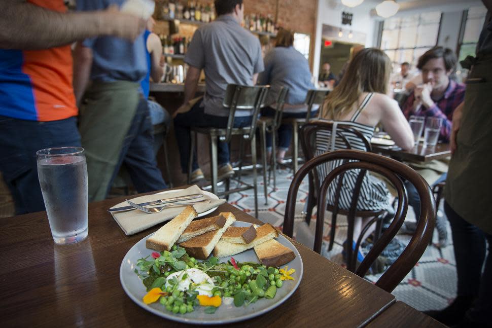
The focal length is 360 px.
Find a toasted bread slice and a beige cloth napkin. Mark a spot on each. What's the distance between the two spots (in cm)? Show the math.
Toasted bread slice: pixel (240, 248), depth ≈ 54.1 cm
Beige cloth napkin: pixel (151, 220), depth ≈ 62.5 cm
Offset in the image plane ≈ 15.6 cm
Depth offset = 62.5 - 54.1 = 8.4 cm
Total distance = √(offset in the image plane² + depth offset²) = √(15.6² + 8.4²) = 17.7 cm
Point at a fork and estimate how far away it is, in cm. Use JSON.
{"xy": [163, 207], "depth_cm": 67.4}
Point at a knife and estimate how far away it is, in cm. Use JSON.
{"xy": [159, 202], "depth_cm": 69.6}
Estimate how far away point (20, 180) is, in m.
0.93
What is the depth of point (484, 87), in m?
0.89
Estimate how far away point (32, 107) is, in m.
0.91
